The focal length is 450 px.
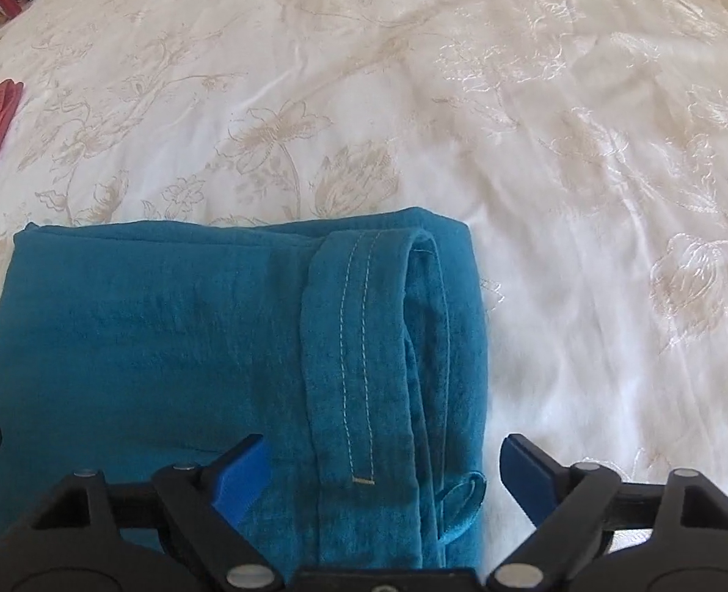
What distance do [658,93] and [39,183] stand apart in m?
0.499

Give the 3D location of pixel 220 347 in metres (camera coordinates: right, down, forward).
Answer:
(-0.065, 0.022, 0.199)

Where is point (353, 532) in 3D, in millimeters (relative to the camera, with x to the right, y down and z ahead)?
(-5, 88, 155)

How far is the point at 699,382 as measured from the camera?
17.1 centimetres

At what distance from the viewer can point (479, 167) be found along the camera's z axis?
24.2 cm

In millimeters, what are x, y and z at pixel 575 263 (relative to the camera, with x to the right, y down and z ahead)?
(103, -18, 208)

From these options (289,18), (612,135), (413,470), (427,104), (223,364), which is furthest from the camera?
(289,18)

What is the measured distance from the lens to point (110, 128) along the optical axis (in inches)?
13.20

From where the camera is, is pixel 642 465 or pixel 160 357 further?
pixel 160 357

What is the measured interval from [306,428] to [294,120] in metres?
0.204

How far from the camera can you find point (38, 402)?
0.687ft

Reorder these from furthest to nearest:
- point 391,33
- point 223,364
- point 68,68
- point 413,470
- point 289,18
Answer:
1. point 68,68
2. point 289,18
3. point 391,33
4. point 223,364
5. point 413,470

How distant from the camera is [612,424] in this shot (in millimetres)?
173

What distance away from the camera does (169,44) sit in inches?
15.41

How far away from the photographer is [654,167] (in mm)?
225

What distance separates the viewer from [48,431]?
0.200 metres

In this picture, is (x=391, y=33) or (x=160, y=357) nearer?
(x=160, y=357)

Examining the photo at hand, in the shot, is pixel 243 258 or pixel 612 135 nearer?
pixel 243 258

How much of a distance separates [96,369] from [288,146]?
17.4 cm

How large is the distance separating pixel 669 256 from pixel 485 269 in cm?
10.1

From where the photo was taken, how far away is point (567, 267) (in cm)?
20.8

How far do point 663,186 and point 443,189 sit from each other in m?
0.130

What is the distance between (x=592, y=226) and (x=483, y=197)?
0.196 ft
